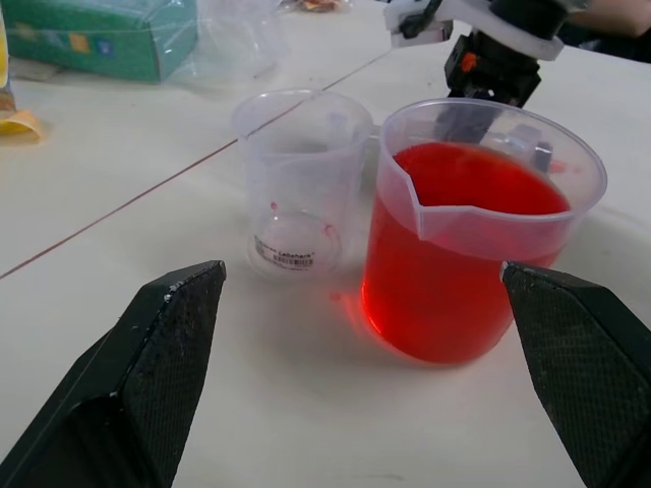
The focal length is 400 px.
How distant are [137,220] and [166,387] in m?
0.222

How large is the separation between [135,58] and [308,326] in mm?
333

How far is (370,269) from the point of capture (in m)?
0.195

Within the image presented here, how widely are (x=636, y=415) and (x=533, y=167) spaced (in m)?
0.157

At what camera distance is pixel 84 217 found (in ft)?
0.862

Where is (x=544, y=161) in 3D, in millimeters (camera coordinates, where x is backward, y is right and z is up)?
(-185, 103, 40)

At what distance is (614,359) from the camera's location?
0.200ft

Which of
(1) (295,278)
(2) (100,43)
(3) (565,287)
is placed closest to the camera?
(3) (565,287)

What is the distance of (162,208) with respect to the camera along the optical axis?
0.272 meters

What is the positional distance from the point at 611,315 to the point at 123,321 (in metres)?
0.082

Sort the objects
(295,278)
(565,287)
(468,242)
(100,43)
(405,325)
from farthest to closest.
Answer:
(100,43) → (295,278) → (405,325) → (468,242) → (565,287)

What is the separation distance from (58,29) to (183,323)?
43.4 centimetres

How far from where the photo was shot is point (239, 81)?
1.369ft

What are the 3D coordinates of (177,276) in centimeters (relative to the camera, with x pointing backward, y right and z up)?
(-8.3, -3.0, -0.6)

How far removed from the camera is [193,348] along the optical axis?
78 mm

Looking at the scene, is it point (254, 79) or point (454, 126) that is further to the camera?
point (254, 79)

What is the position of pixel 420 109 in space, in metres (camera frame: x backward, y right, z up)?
(-0.186, 0.045, 0.063)

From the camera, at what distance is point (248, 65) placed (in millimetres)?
440

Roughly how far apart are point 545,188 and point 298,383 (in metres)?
0.145

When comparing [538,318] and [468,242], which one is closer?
[538,318]

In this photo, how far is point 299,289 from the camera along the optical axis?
23.3 cm

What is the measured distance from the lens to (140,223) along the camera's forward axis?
0.261 metres

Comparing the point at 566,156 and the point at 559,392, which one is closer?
the point at 559,392
